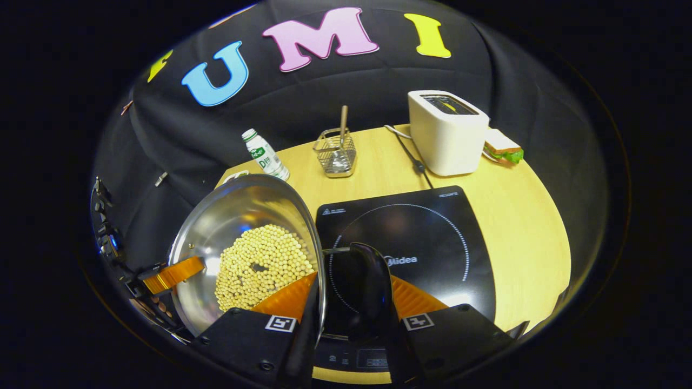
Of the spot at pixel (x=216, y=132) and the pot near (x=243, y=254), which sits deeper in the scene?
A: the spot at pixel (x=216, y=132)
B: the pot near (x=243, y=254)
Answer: A
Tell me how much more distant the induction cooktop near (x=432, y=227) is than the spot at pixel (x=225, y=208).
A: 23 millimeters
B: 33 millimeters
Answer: B
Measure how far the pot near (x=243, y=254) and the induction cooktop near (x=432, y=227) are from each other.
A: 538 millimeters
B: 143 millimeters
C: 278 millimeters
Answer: C
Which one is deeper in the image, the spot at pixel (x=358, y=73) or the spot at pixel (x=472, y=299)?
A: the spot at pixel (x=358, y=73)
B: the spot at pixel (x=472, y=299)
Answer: A
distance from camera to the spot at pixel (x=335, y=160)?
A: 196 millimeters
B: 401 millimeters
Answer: B
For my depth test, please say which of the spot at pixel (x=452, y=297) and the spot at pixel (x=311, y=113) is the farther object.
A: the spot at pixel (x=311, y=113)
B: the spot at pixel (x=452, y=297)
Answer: A
